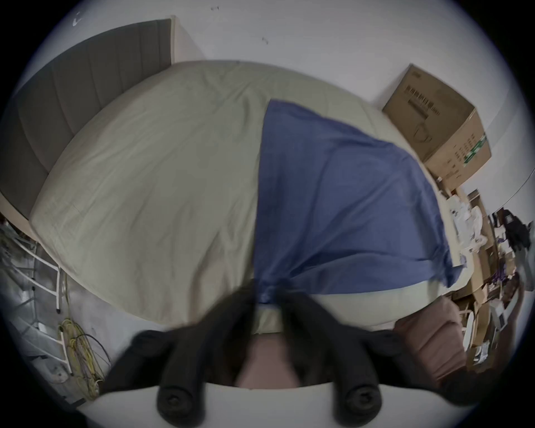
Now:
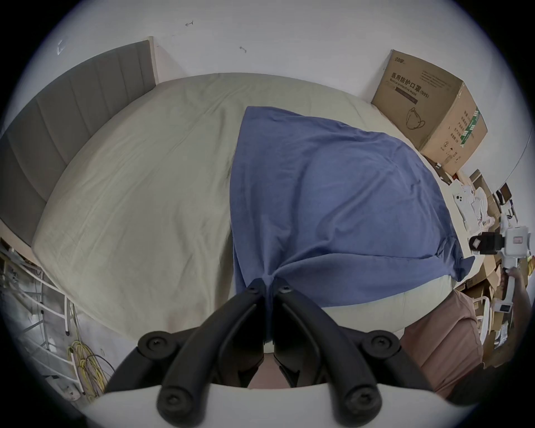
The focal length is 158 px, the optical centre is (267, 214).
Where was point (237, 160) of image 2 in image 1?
[263, 149]
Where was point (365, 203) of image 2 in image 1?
[373, 204]
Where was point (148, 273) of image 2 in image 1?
[171, 250]
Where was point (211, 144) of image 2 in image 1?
[237, 130]
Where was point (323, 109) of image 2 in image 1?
[339, 112]
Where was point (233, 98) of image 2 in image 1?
[255, 88]
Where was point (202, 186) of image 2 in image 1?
[229, 169]
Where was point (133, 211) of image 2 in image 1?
[154, 186]
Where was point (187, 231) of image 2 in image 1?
[215, 211]
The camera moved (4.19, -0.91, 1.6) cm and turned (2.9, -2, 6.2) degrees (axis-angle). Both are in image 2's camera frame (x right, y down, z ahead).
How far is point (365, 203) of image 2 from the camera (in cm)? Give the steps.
Same point in image 1: (373, 204)
Lens distortion: too large to triangulate
Estimated depth ≈ 24.3 cm
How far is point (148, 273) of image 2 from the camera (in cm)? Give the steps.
Same point in image 1: (171, 250)
Lens distortion: too large to triangulate
Estimated depth ≈ 15.0 cm
